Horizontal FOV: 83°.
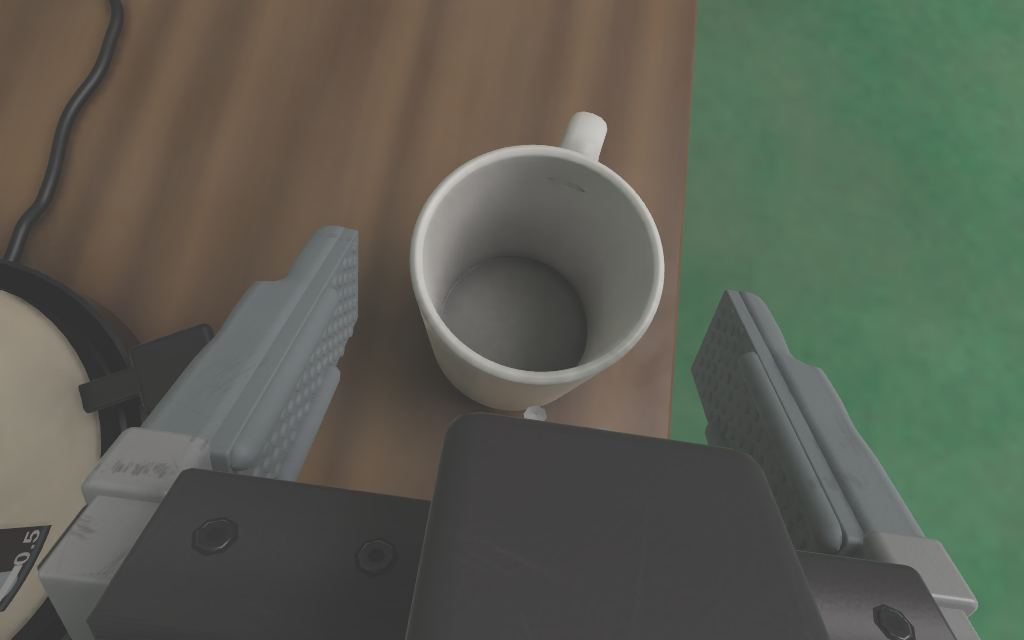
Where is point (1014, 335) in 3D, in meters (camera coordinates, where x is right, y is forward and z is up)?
(0.984, 1.146, -0.030)

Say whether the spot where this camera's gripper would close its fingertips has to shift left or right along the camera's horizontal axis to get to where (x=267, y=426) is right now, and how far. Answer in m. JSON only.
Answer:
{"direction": "left", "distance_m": 0.045}

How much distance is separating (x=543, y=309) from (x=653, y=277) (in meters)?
0.092

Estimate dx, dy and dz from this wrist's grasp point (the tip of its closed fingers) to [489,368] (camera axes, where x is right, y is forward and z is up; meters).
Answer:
(-0.013, 0.013, -0.019)

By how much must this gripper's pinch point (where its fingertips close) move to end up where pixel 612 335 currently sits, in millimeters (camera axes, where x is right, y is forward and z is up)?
(30, 56, -10)

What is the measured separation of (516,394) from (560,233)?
0.252ft

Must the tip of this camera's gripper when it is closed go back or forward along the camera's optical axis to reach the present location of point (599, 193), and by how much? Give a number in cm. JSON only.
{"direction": "forward", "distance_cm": 4.3}

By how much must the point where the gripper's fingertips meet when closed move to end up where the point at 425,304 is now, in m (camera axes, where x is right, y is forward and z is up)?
(-0.032, 0.016, 0.000)

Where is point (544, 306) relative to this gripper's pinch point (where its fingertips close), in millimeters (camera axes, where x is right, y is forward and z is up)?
(9, 113, 2)

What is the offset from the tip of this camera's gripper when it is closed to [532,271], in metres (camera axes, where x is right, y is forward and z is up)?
(0.003, 0.117, 0.018)

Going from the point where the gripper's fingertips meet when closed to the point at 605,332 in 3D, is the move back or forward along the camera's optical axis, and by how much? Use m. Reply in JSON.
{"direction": "forward", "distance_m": 0.074}

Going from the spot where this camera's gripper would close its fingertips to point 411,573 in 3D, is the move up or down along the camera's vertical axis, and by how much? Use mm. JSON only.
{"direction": "down", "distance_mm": 32}

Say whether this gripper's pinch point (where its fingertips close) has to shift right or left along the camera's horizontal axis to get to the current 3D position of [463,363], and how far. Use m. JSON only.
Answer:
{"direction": "left", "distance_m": 0.021}

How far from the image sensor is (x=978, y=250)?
1.188 m

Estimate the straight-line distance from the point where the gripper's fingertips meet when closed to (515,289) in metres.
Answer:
0.114

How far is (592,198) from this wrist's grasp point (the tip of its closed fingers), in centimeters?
6.5

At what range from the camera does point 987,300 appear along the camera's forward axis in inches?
45.69

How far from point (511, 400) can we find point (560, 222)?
73 mm

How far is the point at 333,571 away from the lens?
0.063 meters

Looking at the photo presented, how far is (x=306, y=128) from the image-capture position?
29.1 centimetres
